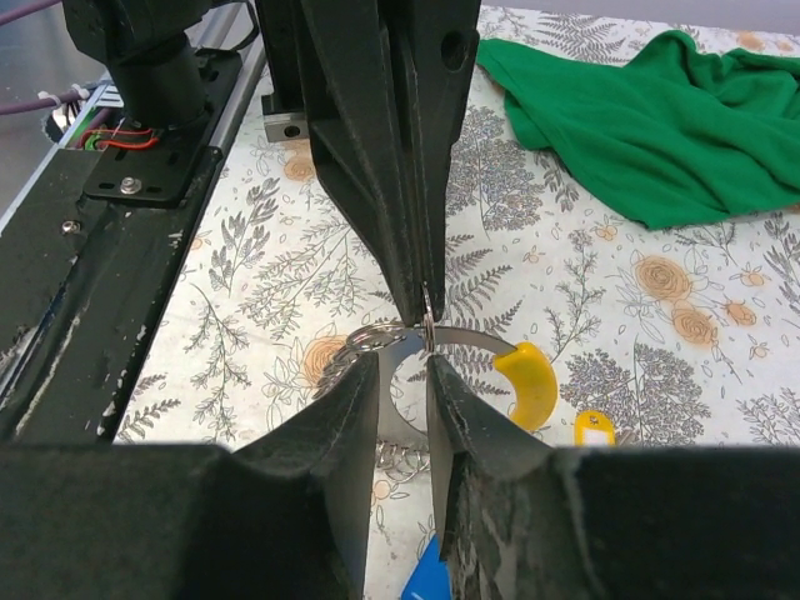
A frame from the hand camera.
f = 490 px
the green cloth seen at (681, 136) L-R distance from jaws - 0.215 m right
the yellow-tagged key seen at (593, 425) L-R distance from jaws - 0.109 m right
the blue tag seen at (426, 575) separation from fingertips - 0.138 m
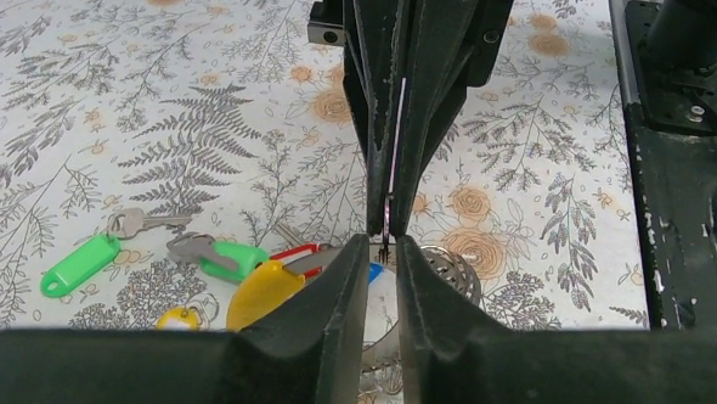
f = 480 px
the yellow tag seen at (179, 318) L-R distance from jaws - 0.116 m left
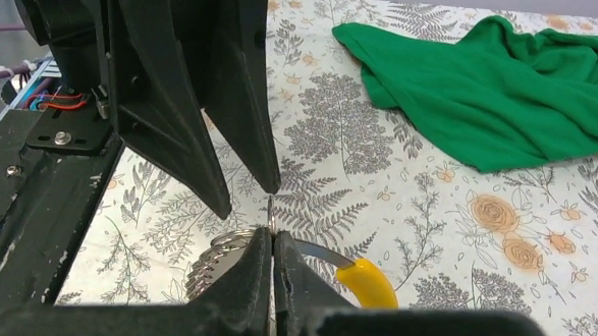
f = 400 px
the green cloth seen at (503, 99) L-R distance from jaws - 0.217 m right
